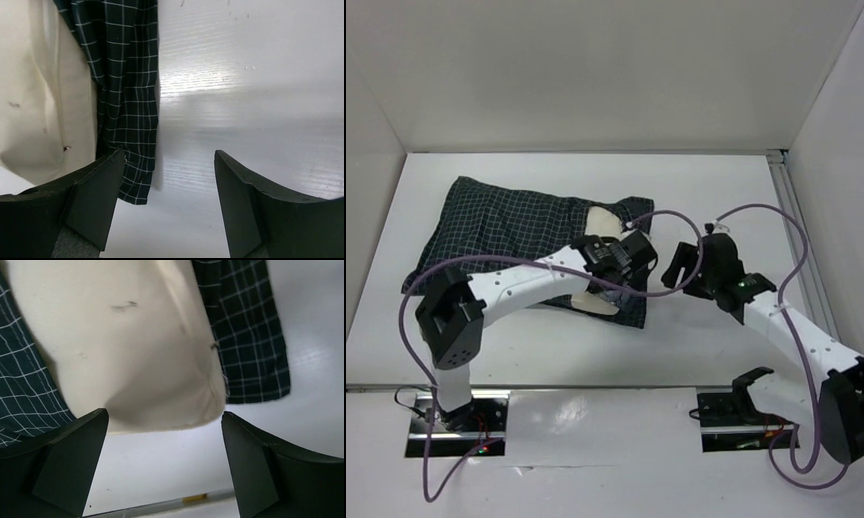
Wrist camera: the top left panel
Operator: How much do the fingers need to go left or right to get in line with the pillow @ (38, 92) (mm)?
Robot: Maybe 125 millimetres to the left.
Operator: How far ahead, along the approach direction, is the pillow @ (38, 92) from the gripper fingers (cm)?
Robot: About 6.9 centimetres, forward only.
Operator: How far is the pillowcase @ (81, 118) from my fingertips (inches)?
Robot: 4.9 inches away.
